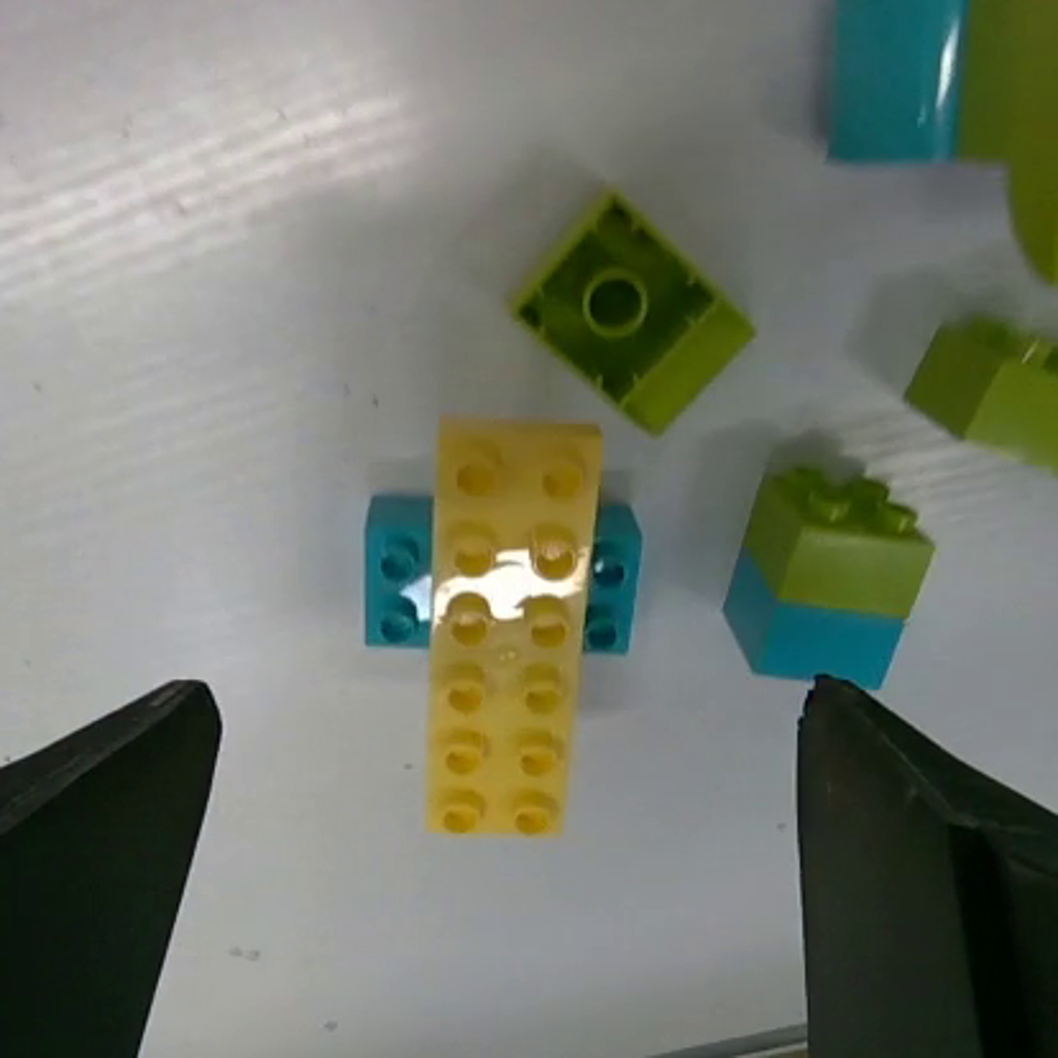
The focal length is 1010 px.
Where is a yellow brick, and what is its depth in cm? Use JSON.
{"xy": [514, 504], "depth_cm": 19.5}
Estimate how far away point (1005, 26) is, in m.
0.15
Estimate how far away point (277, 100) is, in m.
0.20
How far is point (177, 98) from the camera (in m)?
0.20
